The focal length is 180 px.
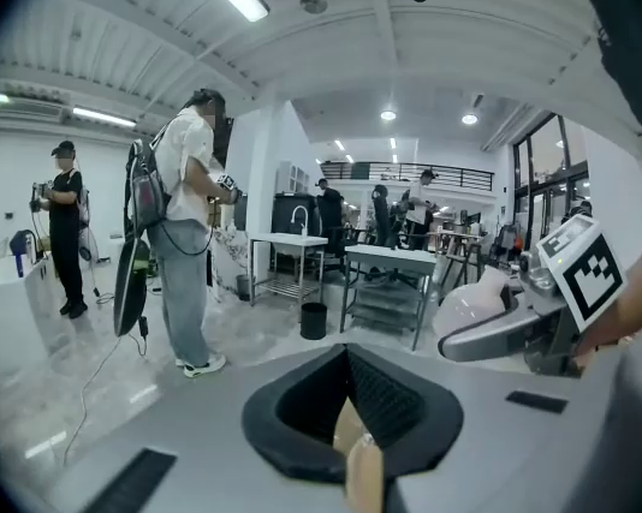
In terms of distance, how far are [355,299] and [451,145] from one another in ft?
22.323

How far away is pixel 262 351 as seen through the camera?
1.227 meters

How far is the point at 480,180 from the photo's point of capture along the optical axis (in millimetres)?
4636

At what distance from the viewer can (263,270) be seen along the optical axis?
2.261 meters

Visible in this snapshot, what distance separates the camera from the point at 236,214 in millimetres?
2561

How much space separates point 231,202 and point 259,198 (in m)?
1.152

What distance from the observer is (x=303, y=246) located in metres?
1.553

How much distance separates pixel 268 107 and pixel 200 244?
6.722 ft

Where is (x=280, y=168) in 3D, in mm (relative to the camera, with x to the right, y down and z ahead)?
(-830, -1740, 3391)

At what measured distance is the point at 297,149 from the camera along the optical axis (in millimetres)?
3729

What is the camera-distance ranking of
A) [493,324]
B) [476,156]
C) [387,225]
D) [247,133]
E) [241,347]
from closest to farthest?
[493,324] → [241,347] → [387,225] → [247,133] → [476,156]

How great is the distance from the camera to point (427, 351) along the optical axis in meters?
1.247

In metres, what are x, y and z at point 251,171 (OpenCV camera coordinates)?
(-0.848, -1.014, 2.015)

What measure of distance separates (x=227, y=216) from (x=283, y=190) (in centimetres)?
124.3

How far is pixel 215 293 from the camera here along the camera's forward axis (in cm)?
188.3

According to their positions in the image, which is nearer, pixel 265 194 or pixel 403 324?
pixel 403 324

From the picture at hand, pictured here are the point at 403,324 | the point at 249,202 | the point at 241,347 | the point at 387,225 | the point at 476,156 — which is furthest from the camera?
the point at 476,156

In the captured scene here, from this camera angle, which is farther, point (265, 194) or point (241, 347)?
point (265, 194)

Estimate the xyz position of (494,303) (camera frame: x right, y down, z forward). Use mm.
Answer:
(170, 49, 131)

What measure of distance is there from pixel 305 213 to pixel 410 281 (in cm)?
135.4

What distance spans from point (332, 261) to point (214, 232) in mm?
1364

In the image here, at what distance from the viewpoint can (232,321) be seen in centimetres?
158.5

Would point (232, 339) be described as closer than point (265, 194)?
Yes
